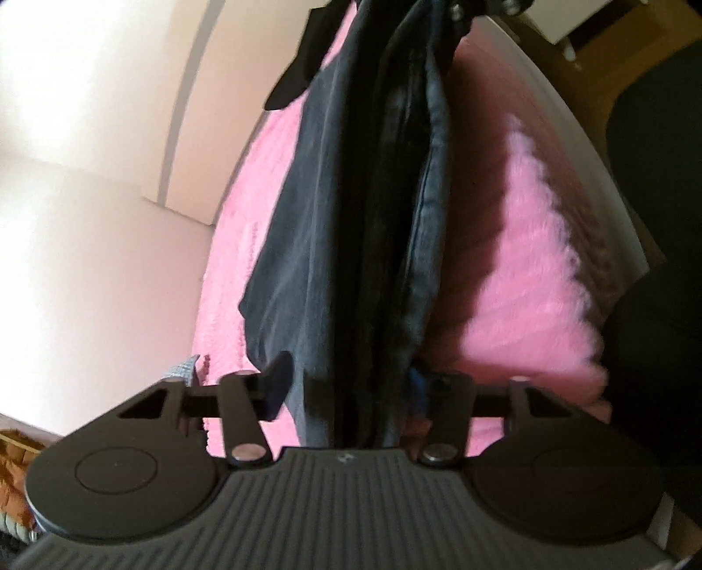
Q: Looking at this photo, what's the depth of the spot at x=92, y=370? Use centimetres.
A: 90.8
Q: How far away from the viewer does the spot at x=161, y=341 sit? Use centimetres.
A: 112.4
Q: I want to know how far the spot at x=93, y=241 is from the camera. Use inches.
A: 41.9
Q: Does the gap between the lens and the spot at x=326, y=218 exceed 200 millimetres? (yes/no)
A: No.
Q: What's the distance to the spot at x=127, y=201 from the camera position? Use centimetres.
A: 121.7
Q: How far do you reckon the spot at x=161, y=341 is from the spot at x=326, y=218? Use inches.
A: 50.1
